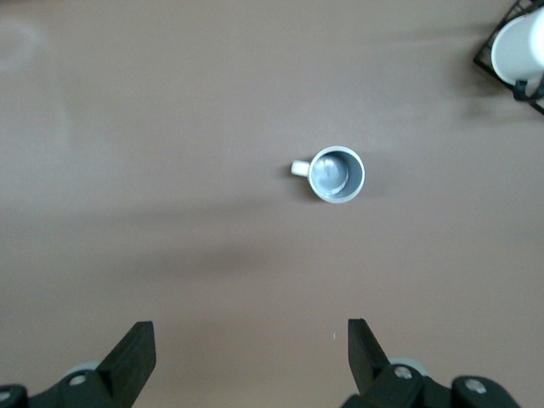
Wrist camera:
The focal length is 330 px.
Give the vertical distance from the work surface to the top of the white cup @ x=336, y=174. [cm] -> 7
